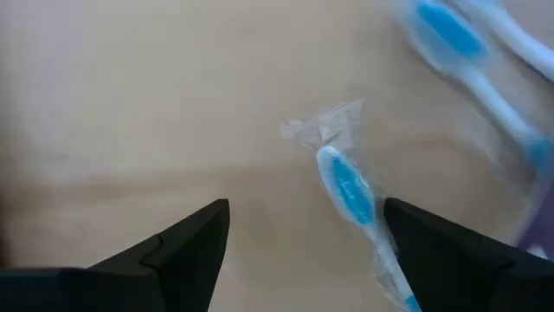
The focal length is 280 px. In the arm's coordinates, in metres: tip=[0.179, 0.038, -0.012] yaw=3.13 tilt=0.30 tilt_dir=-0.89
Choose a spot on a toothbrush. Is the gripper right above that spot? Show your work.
Toothbrush: at (347, 186)
Spot straight below the gripper: (306, 204)
Gap right in the image ≈ 0.016 m
Gap up in the image ≈ 0.008 m
Image right, in the arm's axes = (cos(yaw), sin(yaw)) = (cos(3.13), sin(3.13)) = (-1.000, 0.012)
Image up, in the arm's axes = (-sin(yaw), cos(yaw)) = (-0.012, -1.000)
Move = gap right × image right + gap up × image up = 0.016 × (-1.000, 0.012) + 0.008 × (-0.012, -1.000) = (-0.016, -0.008) m
Target = tip + move = (0.179, 0.038) + (-0.016, -0.008) = (0.163, 0.030) m
Length of the move = √((-0.016)² + (-0.008)²) = 0.018 m
Lined up (within 0.02 m)? 0.018 < 0.02, so yes
